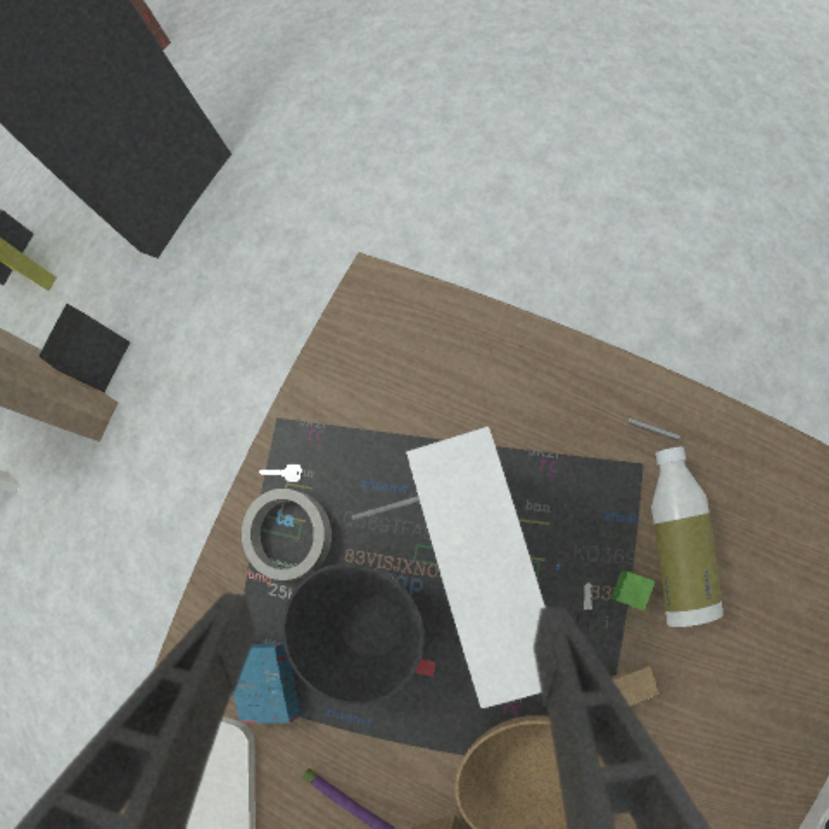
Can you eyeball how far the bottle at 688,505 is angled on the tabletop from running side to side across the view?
About 84 degrees.

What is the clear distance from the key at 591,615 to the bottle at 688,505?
About 2.8 inches.

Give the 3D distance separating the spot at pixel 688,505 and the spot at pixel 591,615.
About 5.8 inches.

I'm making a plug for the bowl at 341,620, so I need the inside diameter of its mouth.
About 5.1 inches.

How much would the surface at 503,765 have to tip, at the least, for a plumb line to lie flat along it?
About 90 degrees.

